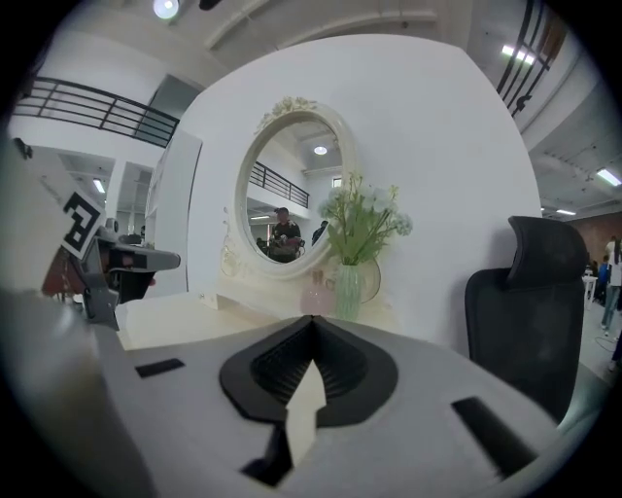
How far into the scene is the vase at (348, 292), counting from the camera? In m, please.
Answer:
~0.272 meters
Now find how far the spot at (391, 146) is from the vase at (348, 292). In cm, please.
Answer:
~40.7 centimeters
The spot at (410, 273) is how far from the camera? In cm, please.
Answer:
~32.7 centimeters
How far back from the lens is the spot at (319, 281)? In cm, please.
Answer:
~34.1 centimeters
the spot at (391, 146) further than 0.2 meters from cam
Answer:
yes
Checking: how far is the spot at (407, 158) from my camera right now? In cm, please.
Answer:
~32.3 centimeters
